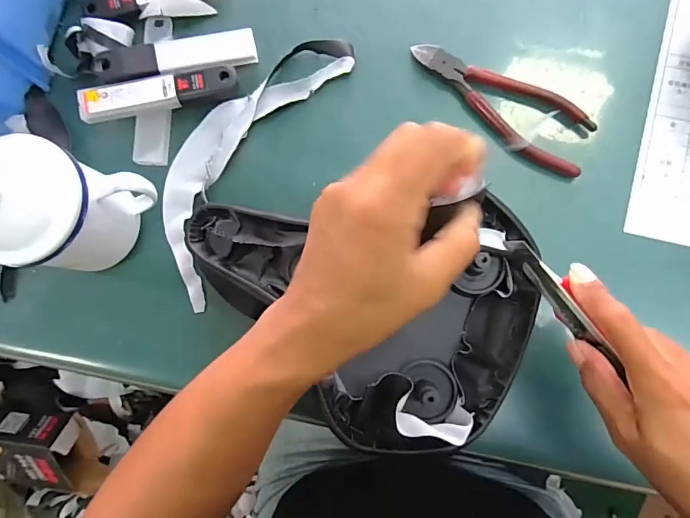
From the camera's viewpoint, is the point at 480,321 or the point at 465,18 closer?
the point at 480,321

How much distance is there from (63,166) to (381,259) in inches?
8.73

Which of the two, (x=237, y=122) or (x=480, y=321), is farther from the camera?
(x=237, y=122)

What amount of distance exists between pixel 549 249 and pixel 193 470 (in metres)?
0.302

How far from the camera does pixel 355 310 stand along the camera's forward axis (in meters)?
0.196

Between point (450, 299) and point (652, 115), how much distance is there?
219 mm

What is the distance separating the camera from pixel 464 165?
0.198 m

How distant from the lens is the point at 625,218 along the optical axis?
0.340 meters

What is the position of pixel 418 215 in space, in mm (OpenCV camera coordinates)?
(32, -19, 191)

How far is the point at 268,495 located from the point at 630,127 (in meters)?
0.487

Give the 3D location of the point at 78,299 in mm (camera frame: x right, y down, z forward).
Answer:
(-242, 37, 395)

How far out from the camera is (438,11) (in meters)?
0.369

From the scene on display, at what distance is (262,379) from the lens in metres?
0.213

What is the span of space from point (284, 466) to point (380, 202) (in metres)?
0.395

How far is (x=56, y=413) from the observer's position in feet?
2.137

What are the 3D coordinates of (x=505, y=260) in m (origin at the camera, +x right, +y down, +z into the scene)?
(0.104, 0.001, 0.285)

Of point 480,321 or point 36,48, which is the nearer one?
point 480,321

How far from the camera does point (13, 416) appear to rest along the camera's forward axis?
64.2 centimetres

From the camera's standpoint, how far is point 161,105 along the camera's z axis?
0.358m

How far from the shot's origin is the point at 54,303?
38.5 cm

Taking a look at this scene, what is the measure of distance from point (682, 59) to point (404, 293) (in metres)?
0.334
